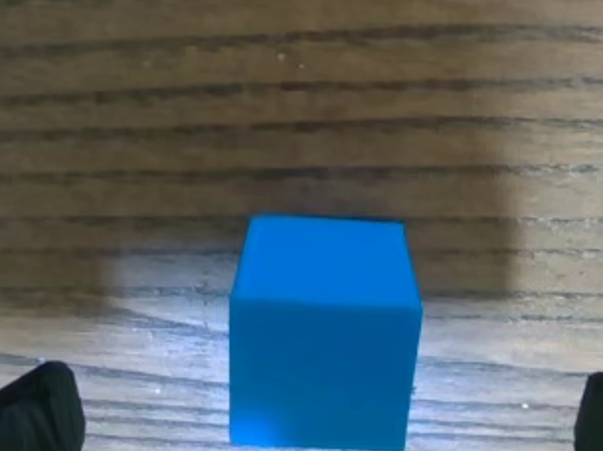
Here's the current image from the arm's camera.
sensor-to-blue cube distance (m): 0.088
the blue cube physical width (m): 0.026
